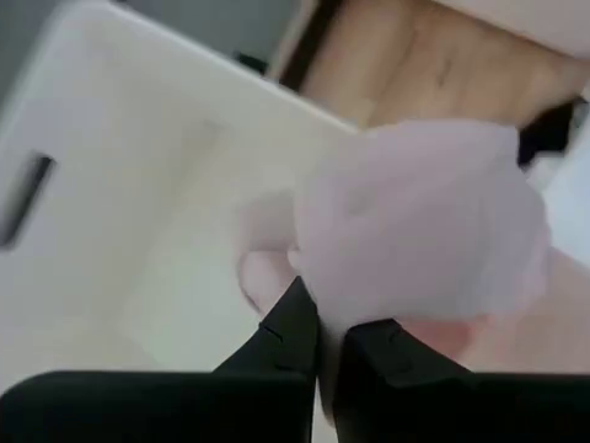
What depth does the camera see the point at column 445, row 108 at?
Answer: 41.7 cm
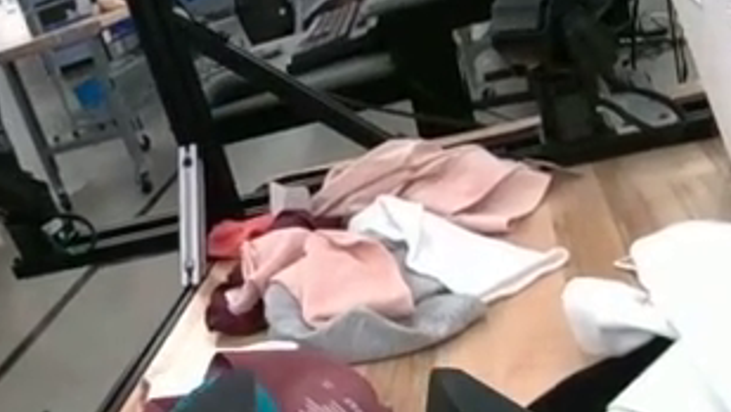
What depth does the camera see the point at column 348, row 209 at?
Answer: 68.1 cm
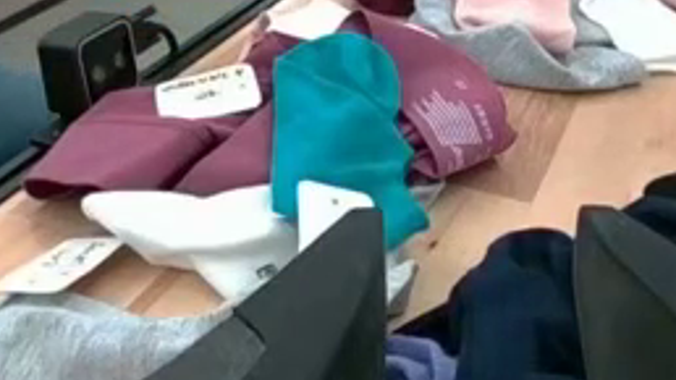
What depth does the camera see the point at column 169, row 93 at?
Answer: 43.4 cm
